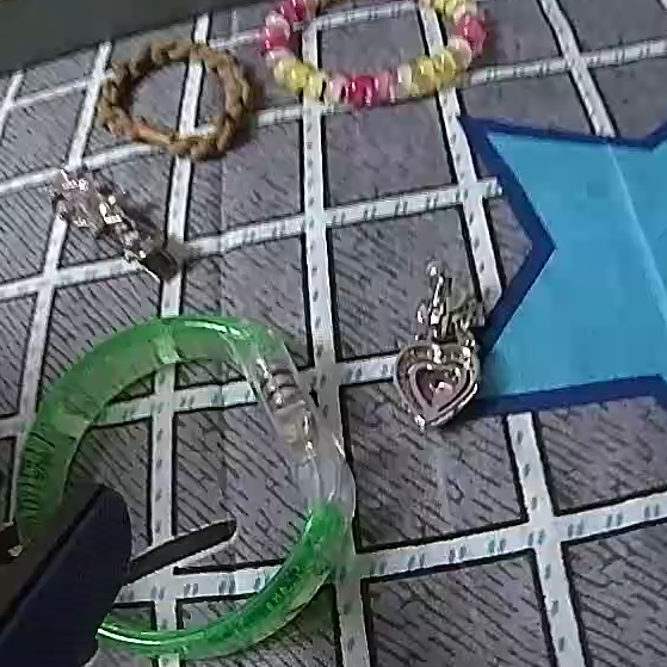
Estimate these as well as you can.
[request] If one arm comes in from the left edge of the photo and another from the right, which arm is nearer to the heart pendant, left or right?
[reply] right
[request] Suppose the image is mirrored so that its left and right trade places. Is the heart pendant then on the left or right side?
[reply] left
